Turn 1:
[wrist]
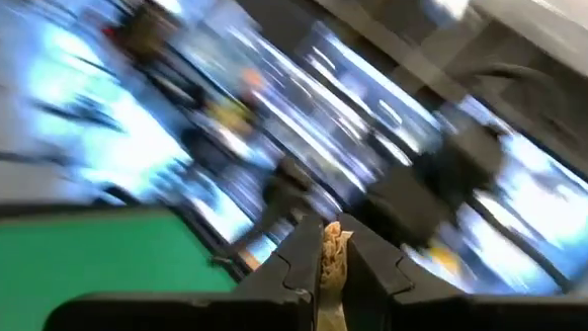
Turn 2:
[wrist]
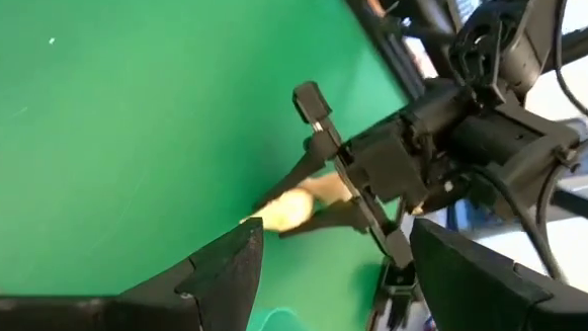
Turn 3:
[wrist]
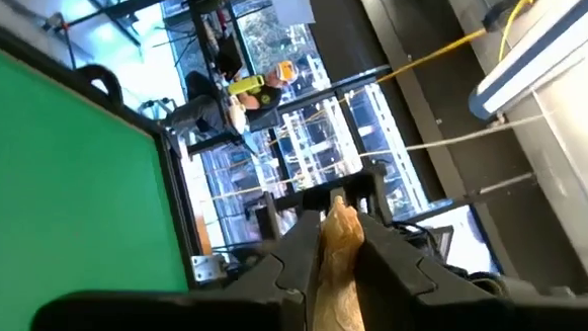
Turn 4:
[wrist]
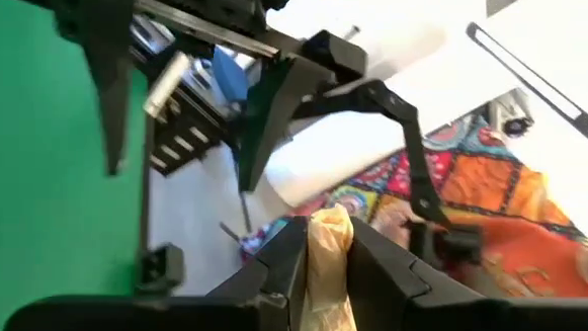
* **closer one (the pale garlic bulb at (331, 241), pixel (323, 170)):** The pale garlic bulb at (331, 241)
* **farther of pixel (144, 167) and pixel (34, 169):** Pixel (144, 167)
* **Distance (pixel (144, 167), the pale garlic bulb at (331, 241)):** 0.4 m
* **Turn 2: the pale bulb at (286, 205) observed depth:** 0.3 m
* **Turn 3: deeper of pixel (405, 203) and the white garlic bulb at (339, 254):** Pixel (405, 203)
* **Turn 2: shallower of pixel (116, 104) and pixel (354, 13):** Pixel (116, 104)
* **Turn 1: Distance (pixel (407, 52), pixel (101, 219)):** 2.8 m
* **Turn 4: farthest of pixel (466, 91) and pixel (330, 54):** Pixel (466, 91)
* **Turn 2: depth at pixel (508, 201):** 0.2 m
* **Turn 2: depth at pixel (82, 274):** 0.2 m
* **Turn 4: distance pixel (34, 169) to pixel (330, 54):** 0.3 m
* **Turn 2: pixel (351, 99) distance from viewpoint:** 0.5 m
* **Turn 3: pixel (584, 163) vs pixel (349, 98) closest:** Pixel (584, 163)
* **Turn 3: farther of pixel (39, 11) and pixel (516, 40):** Pixel (516, 40)
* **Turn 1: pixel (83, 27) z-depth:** 2.9 m
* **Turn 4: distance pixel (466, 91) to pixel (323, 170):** 1.4 m
